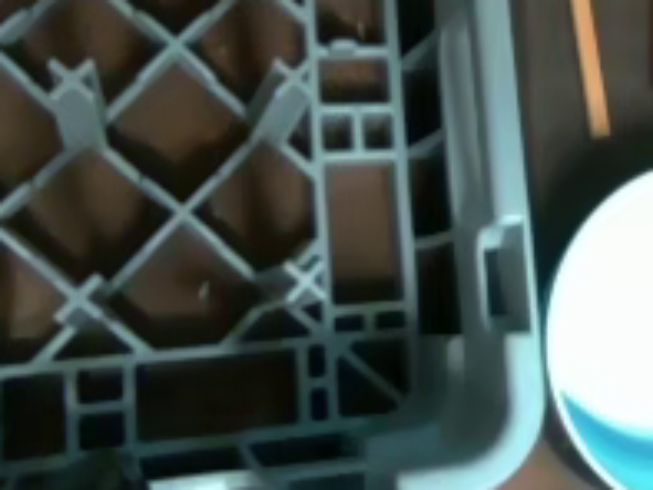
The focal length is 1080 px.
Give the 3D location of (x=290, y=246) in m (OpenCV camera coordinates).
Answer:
(-0.010, 0.000, 0.370)

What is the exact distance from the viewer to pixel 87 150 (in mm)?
361

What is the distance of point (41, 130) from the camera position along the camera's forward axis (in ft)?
1.199

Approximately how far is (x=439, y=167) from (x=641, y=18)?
10.6cm

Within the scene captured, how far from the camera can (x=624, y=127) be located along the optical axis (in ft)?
1.303

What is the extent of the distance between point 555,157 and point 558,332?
65mm

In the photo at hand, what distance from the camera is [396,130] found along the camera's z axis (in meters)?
0.372

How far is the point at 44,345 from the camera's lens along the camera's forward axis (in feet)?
1.159

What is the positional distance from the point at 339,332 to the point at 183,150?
0.254ft

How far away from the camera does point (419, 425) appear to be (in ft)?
1.096

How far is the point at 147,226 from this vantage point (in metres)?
0.364

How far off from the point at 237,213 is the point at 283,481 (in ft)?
0.346

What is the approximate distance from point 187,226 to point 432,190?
80mm

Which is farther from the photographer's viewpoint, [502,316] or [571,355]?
[571,355]

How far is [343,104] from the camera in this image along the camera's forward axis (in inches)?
14.64

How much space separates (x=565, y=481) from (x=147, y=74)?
0.654 feet

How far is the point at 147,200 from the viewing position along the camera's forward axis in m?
0.364

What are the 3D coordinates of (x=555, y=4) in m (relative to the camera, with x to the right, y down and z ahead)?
(0.085, -0.091, 0.397)

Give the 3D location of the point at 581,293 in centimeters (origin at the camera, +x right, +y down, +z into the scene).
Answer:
(9.1, 1.8, 38.3)
